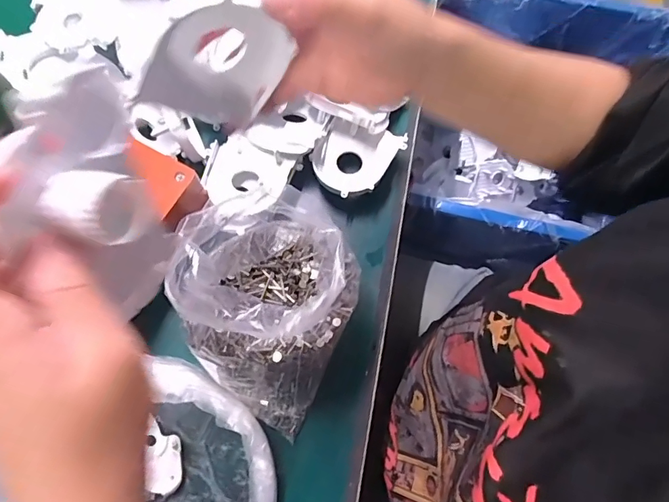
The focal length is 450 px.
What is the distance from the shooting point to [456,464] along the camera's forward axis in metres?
0.303

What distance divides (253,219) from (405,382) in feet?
0.660

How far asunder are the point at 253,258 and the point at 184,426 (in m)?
0.144

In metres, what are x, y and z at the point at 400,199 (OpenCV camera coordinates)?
(0.060, -0.047, 0.410)

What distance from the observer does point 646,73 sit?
310 millimetres

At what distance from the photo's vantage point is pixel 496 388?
29.0cm

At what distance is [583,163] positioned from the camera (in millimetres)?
318

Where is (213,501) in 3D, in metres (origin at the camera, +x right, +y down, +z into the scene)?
(-0.090, 0.185, 0.334)

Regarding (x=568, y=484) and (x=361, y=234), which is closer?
(x=568, y=484)

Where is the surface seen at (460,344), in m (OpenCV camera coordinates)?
(0.088, 0.066, 0.317)

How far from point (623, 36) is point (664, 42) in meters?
0.056

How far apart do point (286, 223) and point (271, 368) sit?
3.96 inches

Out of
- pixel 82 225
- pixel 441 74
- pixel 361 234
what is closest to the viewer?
pixel 82 225

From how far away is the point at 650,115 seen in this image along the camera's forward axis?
283 millimetres

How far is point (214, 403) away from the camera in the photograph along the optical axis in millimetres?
319

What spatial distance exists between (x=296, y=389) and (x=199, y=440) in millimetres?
95

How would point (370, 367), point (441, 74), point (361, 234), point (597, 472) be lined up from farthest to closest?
point (361, 234) → point (370, 367) → point (441, 74) → point (597, 472)

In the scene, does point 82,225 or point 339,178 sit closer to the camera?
point 82,225

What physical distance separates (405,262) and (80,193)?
0.490 meters

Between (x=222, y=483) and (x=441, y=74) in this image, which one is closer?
(x=441, y=74)

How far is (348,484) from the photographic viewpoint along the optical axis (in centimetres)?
34.5

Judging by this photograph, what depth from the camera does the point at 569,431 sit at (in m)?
0.207

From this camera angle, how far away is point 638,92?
0.298m
